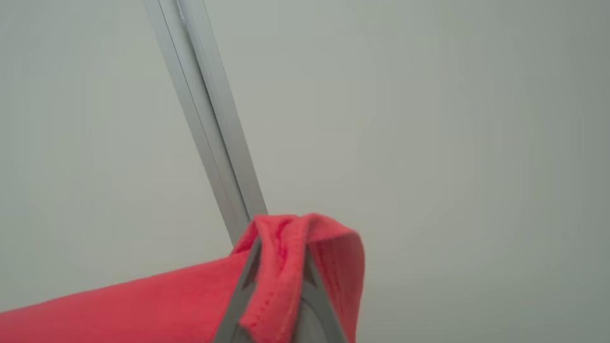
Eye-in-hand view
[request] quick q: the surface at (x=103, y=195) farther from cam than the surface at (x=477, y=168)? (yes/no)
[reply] Yes.
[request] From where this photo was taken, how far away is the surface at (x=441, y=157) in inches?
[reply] 16.1 inches.
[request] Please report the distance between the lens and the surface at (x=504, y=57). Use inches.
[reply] 14.9 inches.
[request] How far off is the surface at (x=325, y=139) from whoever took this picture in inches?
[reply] 16.5 inches.
